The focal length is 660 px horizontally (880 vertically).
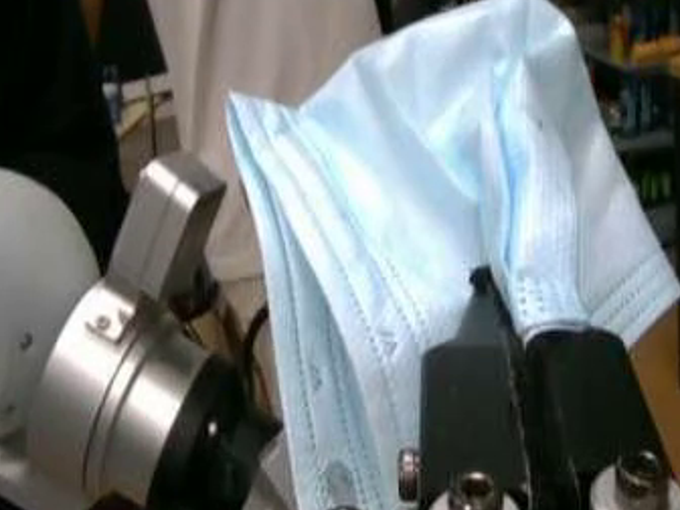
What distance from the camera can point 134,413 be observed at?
30.6cm

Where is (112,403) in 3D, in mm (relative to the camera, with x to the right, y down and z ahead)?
(-99, 50, 306)

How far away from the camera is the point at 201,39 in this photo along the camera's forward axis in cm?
82.1

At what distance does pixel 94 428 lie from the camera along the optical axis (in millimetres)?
308

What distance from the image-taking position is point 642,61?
2.418 metres

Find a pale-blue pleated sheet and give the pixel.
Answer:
[446,211]

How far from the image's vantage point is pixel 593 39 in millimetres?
2826

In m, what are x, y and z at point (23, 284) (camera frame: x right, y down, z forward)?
(-0.138, 0.010, 0.314)

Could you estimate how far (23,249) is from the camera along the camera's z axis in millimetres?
318

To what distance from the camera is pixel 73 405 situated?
309 millimetres

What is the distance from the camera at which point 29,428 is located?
31.5 cm
